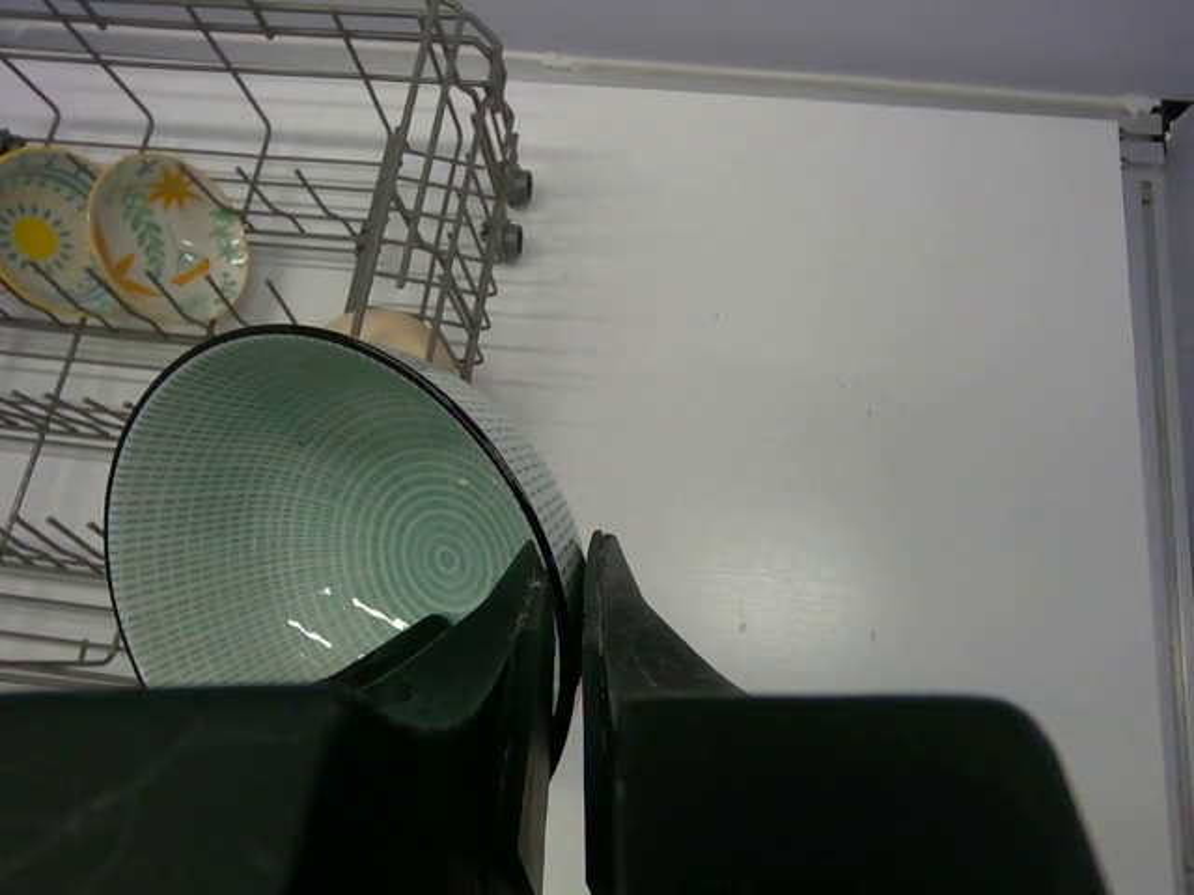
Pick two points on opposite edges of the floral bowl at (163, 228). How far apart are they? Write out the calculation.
Physical span ~ 10.7 cm
Opposite edges: (117, 290), (219, 188)
Span in pixels = sqrt((219 - 117)**2 + (290 - 188)**2) = 144 px
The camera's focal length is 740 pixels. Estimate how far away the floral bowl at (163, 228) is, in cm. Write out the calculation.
Depth = focal length * physical span / span in pixels = 740 * 10.7 / 144 = 55.0 cm
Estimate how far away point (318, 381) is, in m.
0.157
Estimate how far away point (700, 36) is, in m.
0.635
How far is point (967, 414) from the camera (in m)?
0.557
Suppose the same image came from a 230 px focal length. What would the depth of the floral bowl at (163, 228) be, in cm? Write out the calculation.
Depth = focal length * physical span / span in pixels = 230 * 10.7 / 144 = 17.1 cm
